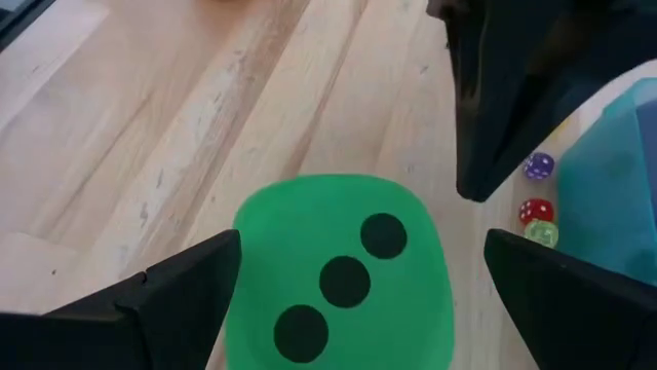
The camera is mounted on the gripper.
Input: What's the range from the camera to point (x=39, y=81)?
Output: 22.4 centimeters
Input: Estimate how far from the lens point (x=332, y=307) is.
Output: 10.9 centimeters
Input: What's the range from the camera to point (x=218, y=71)?
Output: 24.1 centimeters
Input: How far into the scene is point (x=559, y=347), counting from the camera?
Output: 7.7 centimeters
Input: So how far is point (x=39, y=81) from point (x=284, y=144)?
Output: 17.2 centimeters
